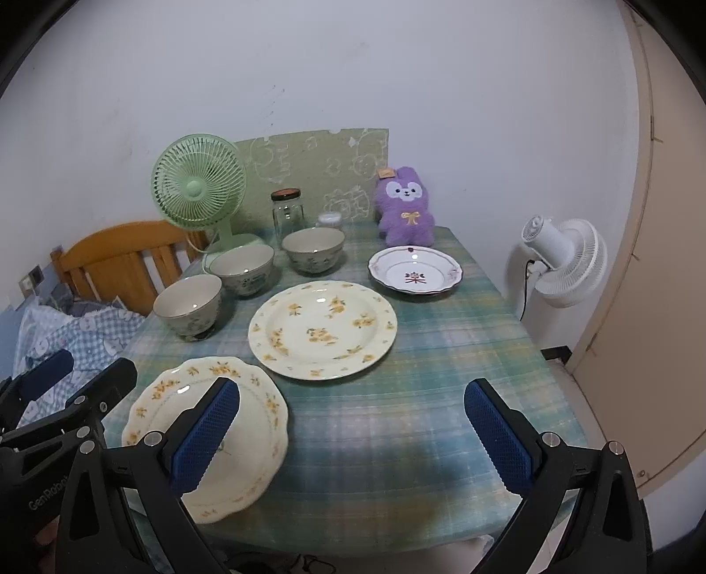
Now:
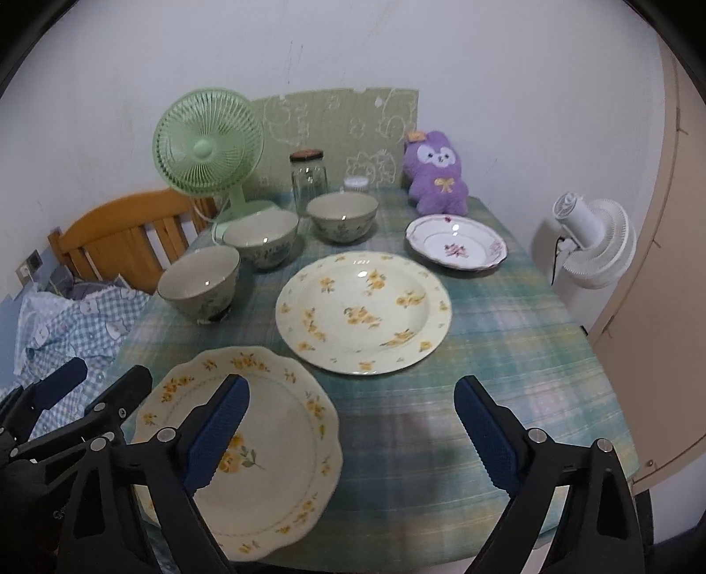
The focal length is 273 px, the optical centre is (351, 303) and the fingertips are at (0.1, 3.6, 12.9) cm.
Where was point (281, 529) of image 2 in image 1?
[236, 499]
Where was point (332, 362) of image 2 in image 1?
[288, 369]
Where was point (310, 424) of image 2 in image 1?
[268, 418]
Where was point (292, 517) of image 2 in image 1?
[246, 490]
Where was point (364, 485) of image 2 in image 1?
[310, 472]
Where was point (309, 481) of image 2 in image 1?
[262, 462]
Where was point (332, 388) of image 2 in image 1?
[291, 392]
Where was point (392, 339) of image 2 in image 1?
[345, 354]
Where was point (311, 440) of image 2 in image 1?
[268, 431]
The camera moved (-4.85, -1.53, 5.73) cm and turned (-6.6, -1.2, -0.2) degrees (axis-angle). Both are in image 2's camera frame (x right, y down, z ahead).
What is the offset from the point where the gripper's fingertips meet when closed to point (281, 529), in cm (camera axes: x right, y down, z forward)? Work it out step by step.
Same point in image 1: (236, 499)
Lens distortion: too large to triangulate
Depth ≈ 14.9 cm
Right of the camera ≈ -5.3 cm
Down from the camera ≈ 17.2 cm
Offset = (right, down, depth) - fingertips = (-5.3, 17.2, 14.9) - (0.1, 3.6, 12.9) = (-5.4, 13.6, 2.0) cm
Between the fingers? no
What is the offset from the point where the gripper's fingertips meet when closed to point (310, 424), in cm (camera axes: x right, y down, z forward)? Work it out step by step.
Same point in image 1: (268, 418)
Lens distortion: too large to triangulate
Depth ≈ 22.7 cm
Right of the camera ≈ -3.7 cm
Down from the camera ≈ 11.0 cm
Offset = (right, down, depth) - fingertips = (-3.7, 11.0, 22.7) - (0.1, 3.6, 12.9) = (-3.8, 7.4, 9.8) cm
Between the fingers? no
